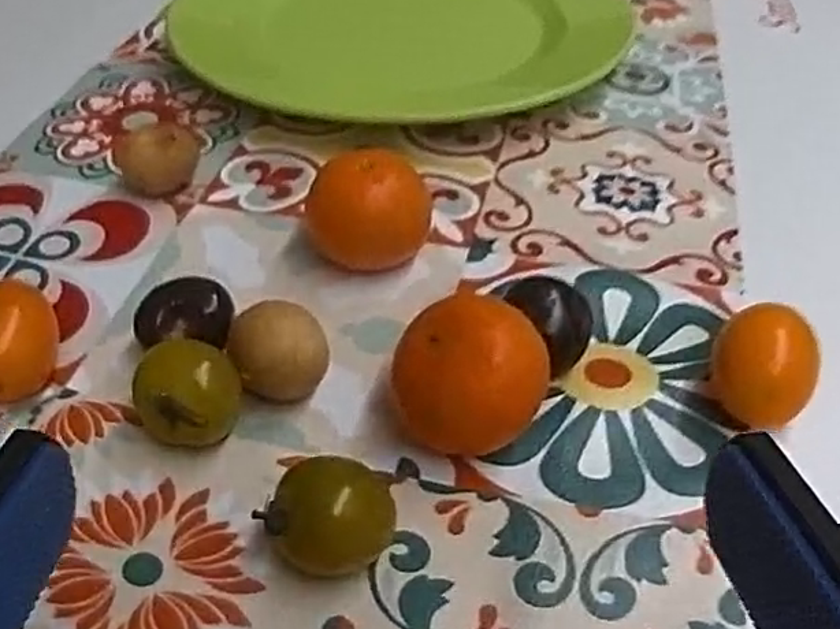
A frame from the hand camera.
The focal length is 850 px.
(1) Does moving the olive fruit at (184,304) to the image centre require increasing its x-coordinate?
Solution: Yes
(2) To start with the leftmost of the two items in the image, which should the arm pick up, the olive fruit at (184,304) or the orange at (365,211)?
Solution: The olive fruit
